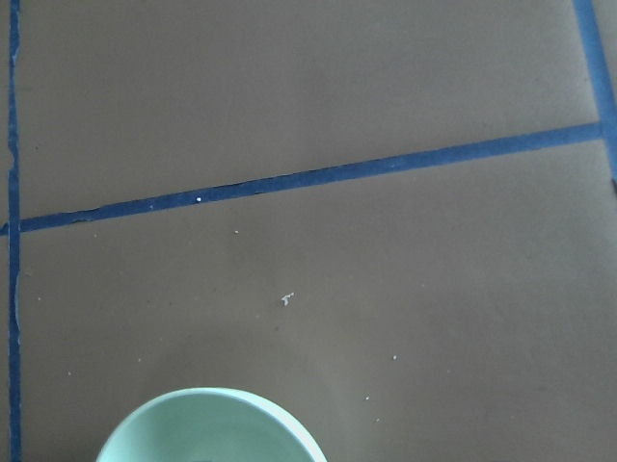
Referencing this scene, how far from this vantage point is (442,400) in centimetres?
25.5

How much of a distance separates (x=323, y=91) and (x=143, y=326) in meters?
0.197

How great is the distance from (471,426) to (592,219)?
135 millimetres

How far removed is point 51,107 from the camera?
1.099ft

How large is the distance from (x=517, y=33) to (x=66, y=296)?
1.129 ft

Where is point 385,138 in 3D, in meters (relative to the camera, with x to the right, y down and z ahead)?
(0.047, -0.057, 0.279)

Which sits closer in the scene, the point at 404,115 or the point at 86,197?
the point at 404,115

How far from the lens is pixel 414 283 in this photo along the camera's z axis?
0.266 metres

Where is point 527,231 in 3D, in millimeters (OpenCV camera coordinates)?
(125, 1, 256)

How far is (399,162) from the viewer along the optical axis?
276mm

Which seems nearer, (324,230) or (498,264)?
(498,264)

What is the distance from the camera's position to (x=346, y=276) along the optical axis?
27.5 centimetres

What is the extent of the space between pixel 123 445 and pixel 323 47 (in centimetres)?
26.5

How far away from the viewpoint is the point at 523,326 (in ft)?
0.824

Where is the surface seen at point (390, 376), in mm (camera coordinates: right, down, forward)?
(48, 87, 263)

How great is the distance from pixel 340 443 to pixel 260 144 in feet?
0.634

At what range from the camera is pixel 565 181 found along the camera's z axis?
255mm

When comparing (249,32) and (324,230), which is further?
(249,32)

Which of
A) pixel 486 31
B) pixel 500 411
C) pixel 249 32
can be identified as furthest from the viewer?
pixel 249 32

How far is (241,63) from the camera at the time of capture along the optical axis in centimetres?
30.6

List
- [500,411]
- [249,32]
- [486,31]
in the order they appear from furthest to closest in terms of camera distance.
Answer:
[249,32] > [486,31] > [500,411]

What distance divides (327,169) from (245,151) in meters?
0.058

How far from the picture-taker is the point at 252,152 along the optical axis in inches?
11.70
